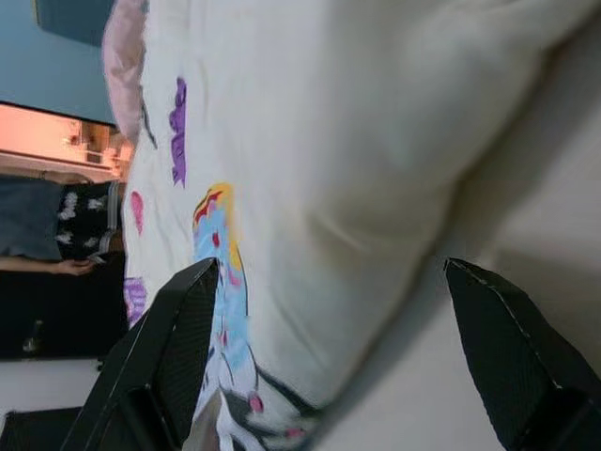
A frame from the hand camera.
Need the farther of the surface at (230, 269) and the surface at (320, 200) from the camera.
surface at (230, 269)
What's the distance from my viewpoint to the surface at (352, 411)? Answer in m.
0.153
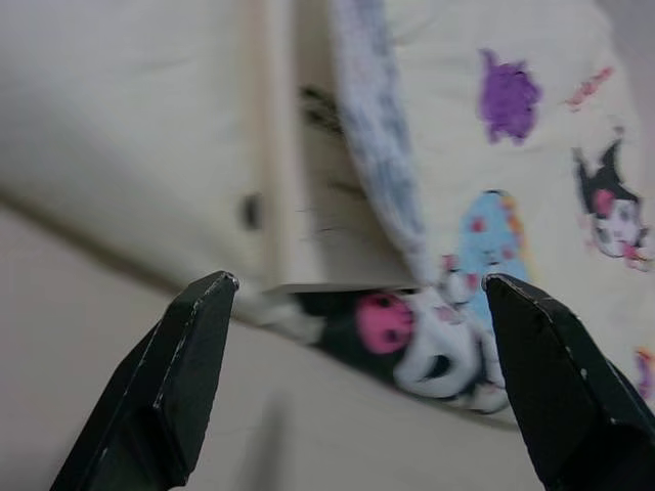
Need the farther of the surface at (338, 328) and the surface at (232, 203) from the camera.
surface at (338, 328)
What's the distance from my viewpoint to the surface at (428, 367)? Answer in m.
0.278
